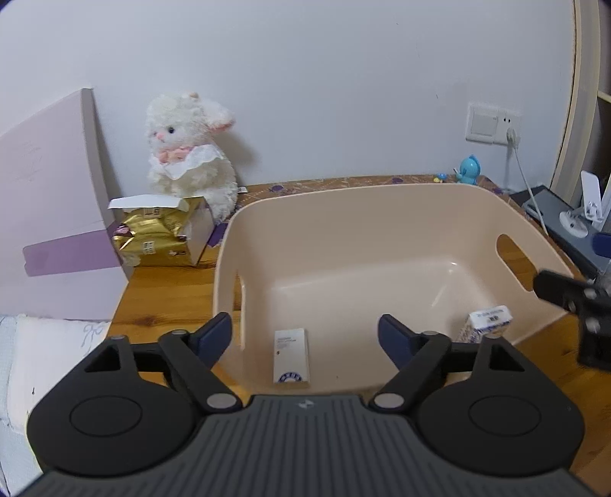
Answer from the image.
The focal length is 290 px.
Going by depth from the camera, is the spot at 506,166 the nearer one relative to the spot at 271,24?
No.
The spot at 418,162 further away than the spot at 345,272?
Yes.
What's nearer the camera in this picture, the spot at 146,319 or the spot at 204,34?
The spot at 146,319.
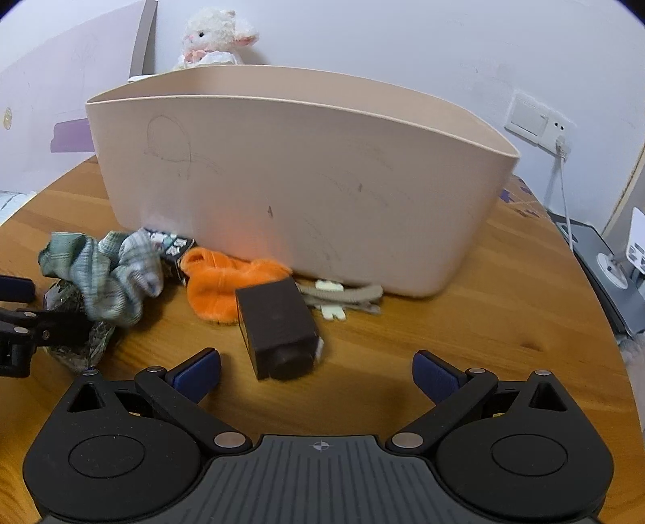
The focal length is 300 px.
Going by depth from the camera, is the spot at 173,414 the nearer one relative to the spot at 198,107?
Yes.
The spot at 235,87 further away than the spot at 332,252?
Yes.
What's nearer the camera in this picture, the spot at 187,278 or the spot at 403,220?
The spot at 403,220.
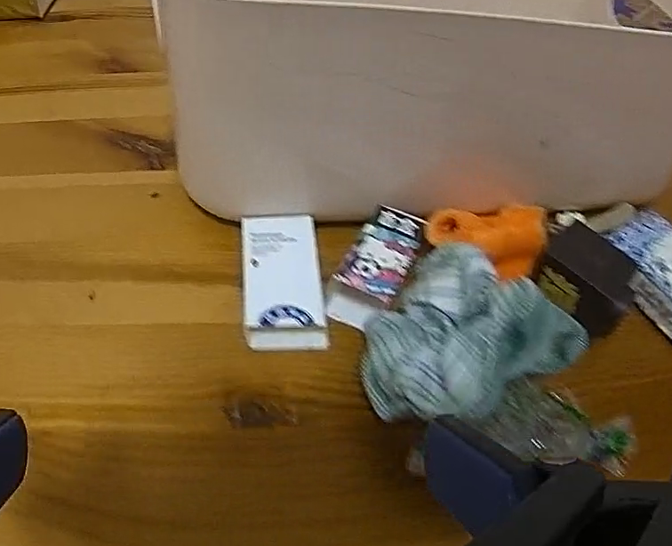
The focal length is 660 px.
The spot at 278,92 further away than the spot at 454,180?
No.
What's nearer the camera in this picture, the spot at 244,23 or the spot at 151,126?
The spot at 244,23.
